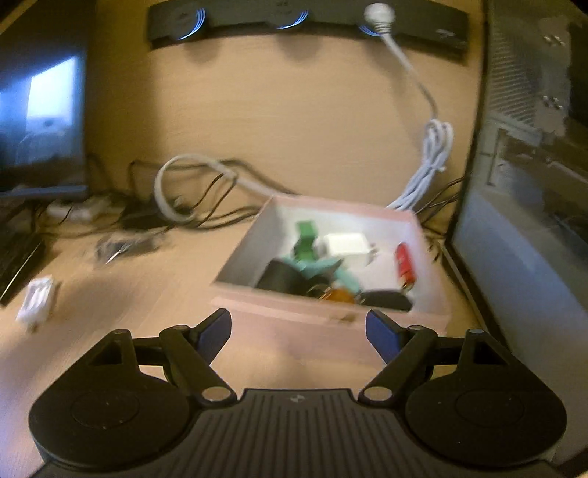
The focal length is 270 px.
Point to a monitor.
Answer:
(40, 110)

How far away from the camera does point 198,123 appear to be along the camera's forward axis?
1.266 feet

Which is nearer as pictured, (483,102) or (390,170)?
(483,102)

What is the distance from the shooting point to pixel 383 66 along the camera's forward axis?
0.311 metres

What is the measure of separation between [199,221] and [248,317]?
0.262m

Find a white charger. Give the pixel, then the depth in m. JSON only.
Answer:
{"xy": [346, 248], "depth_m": 0.344}

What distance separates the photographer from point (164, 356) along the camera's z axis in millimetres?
79

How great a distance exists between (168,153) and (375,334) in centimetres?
45.0

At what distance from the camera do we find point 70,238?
1.228ft

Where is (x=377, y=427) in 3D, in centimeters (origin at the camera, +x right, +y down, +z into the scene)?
(1.6, 3.6, 4.6)

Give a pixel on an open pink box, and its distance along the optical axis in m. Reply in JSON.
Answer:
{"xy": [294, 324], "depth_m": 0.208}

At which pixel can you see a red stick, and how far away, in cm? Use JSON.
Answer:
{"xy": [404, 263], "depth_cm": 32.5}

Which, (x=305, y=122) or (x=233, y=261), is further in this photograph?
(x=305, y=122)

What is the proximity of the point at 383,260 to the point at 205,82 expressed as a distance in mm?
379

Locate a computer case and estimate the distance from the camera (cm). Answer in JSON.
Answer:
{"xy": [514, 220], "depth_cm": 21.6}

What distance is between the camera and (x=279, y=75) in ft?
1.107

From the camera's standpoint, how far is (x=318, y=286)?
0.914ft

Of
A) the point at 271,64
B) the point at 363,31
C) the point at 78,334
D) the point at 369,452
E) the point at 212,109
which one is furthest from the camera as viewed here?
the point at 212,109

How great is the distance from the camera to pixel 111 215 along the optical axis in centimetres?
44.4

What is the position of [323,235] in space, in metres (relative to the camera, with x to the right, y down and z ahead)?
(0.036, -0.022, 0.381)

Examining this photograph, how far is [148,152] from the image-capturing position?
41.6 centimetres

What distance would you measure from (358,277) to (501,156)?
254mm

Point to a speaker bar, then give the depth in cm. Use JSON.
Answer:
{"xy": [305, 22], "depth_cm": 28.5}
